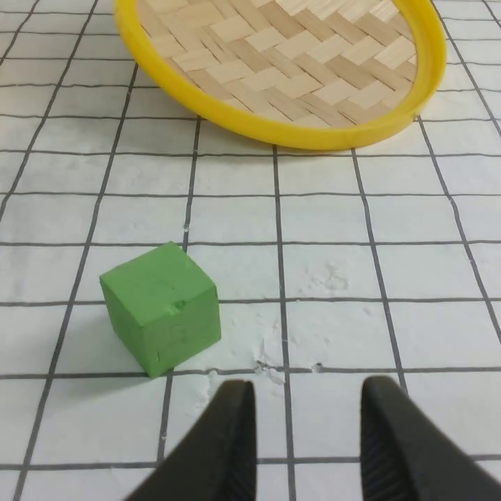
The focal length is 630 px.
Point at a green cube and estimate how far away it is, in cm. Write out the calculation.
Location: (161, 293)
Edge pixels: (135, 258), (192, 355)
Apparent size = sqrt((192 - 135)**2 + (355 - 258)**2) = 113 px
Actual size ~ 4.7 cm
Depth = focal length * actual size / apparent size = 630 * 4.7 / 113 = 26.2 cm
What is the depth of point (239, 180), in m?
0.36
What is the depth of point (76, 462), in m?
0.23
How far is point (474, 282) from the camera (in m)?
0.31
